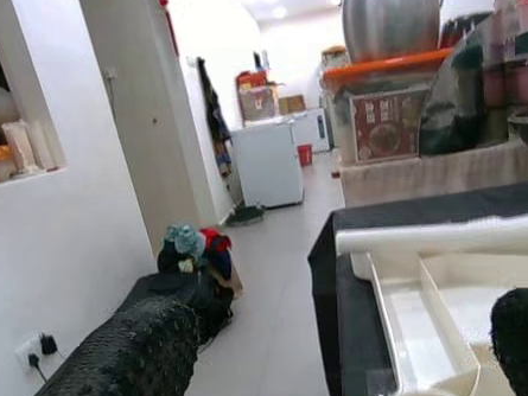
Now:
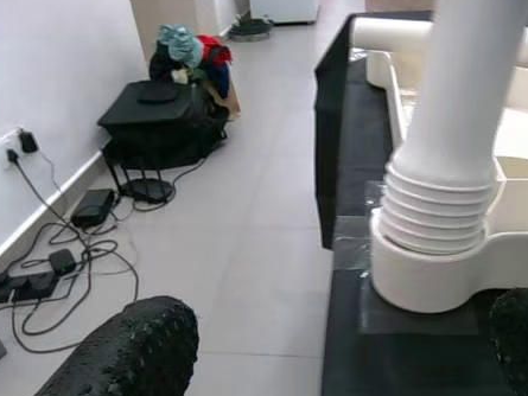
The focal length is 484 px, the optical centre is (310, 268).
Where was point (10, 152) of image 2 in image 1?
[31, 356]
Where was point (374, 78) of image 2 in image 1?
[359, 272]
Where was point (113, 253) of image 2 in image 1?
out of view
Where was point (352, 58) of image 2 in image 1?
[340, 254]
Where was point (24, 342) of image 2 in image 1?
out of view
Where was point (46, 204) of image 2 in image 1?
out of view
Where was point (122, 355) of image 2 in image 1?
on the gripper
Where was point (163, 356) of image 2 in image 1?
on the gripper
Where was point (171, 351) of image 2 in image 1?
on the gripper
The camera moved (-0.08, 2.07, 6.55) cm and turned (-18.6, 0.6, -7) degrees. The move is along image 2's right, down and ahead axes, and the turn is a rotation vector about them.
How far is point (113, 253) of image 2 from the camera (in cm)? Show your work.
In image 1: out of view, so can't triangulate
Estimated depth ≈ 147.8 cm
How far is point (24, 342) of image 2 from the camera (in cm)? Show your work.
In image 1: out of view, so can't triangulate
Estimated depth ≈ 121.8 cm
